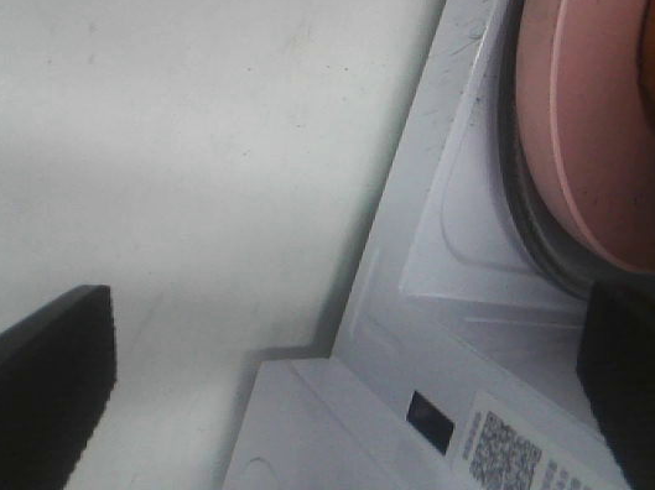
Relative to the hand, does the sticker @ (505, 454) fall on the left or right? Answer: The lateral correction needed for the sticker @ (505, 454) is to the right.
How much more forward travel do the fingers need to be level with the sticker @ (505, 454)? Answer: Along where the gripper points, the separation between its tips and the sticker @ (505, 454) is 0.019 m.
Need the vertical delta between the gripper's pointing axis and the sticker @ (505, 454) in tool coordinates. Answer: Measured in the wrist cam image, the sticker @ (505, 454)'s vertical distance from the end effector's aim line is 0.052 m down.
